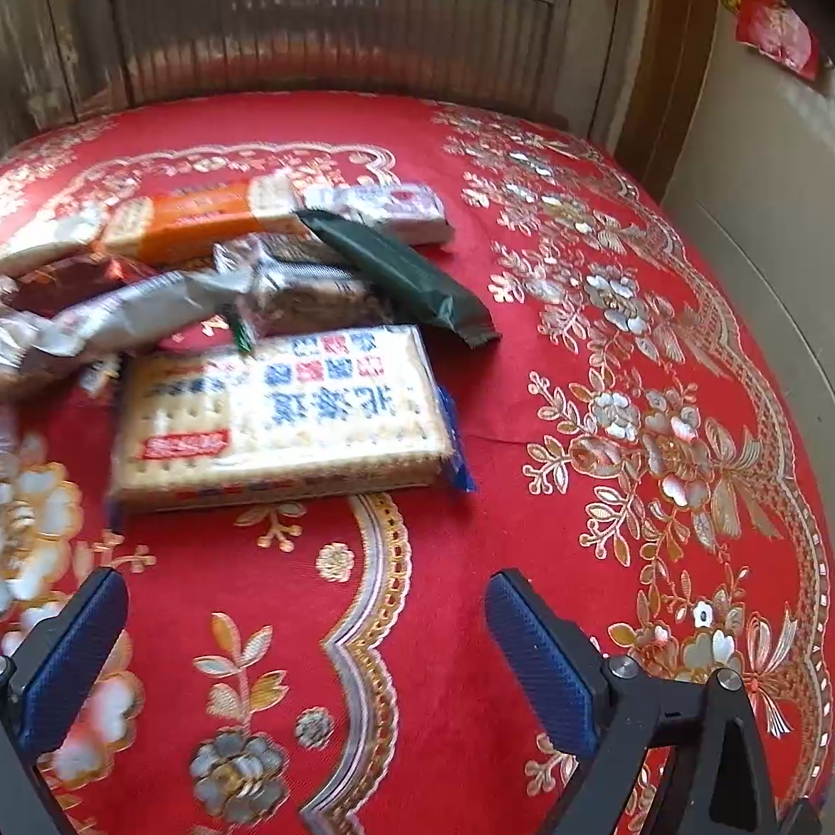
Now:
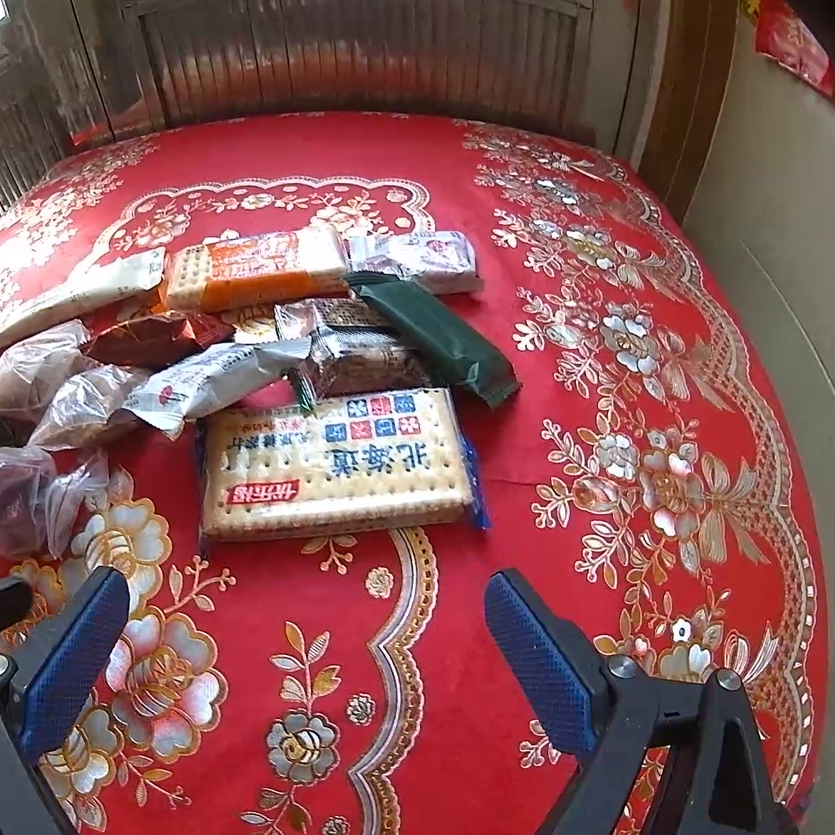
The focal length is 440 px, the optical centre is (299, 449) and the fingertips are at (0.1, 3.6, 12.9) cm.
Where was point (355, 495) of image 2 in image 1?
[301, 448]
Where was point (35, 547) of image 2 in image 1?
out of view
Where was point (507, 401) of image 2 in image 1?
[486, 346]
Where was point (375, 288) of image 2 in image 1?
[330, 223]
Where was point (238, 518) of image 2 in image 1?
[152, 477]
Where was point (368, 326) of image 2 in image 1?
[320, 261]
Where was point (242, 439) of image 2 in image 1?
[165, 384]
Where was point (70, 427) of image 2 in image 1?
out of view
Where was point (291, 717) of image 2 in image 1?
[223, 738]
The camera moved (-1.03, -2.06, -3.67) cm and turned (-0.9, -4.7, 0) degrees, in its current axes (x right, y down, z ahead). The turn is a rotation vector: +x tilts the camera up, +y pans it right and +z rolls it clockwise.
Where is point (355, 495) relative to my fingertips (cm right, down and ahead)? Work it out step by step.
Same point in image 1: (301, 448)
Lens distortion: small
Without the rotation = (301, 448) rotated by (0.9, 4.7, 0) degrees = (337, 441)
Shift in y = 441 - 495 = -54 px
Pixels from centre = 441 - 449 = -8 px
Depth = (focal length * move down - pixels from centre * move ahead) / shift = (440 * (-2.06) - (-8) * (-3.67)) / (-54) = (-906.4 - 29.36) / (-54) = -935.76 / (-54) = 17.3 cm
Right of the camera = (x - centre x) * depth / focal length = (355 - 299) * 17.3 / 440 = 2.2 cm
Down from the camera = (y - centre y) * depth / focal length = (495 - 449) * 17.3 / 440 = 1.8 cm
Offset = (right, down, depth) - fingertips = (2.2, 1.8, 17.3) - (0.1, 3.6, 12.9) = (2.1, -1.8, 4.4) cm
Would the fingertips close on that exact spot? no
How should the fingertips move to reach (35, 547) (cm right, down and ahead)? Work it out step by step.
Same point in image 1: out of view, so can't triangulate
Estimated depth ≈ 17.3 cm
Right of the camera ≈ -12.2 cm
Down from the camera ≈ 4.5 cm
Offset = (right, down, depth) - fingertips = (-12.2, 4.5, 17.3) - (0.1, 3.6, 12.9) = (-12.3, 0.9, 4.4) cm
Would the fingertips close on that exact spot? no
